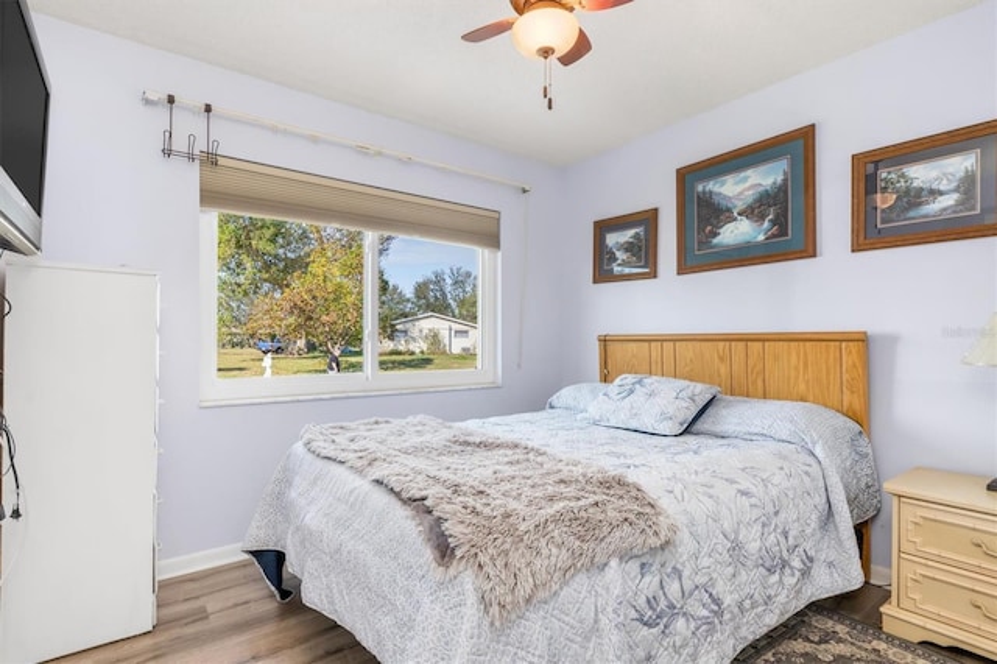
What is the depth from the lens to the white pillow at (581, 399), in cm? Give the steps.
Edge pixels: (546, 408), (608, 385)
Actual size across the line of sight ≈ 41.5 cm
Size in the image = √((608 - 546)² + (408 - 385)²) = 66 px
Focal length ≈ 520 px
Depth = focal length × actual size / size in the image = 520 × 41.5 / 66 = 327.0 cm
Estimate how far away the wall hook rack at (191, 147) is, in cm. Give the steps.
Edge pixels: (169, 94), (169, 158)
Actual size across the line of sight ≈ 32.9 cm
Size in the image = 158 - 94 = 64 px
Depth = focal length × actual size / size in the image = 520 × 32.9 / 64 = 267.3 cm
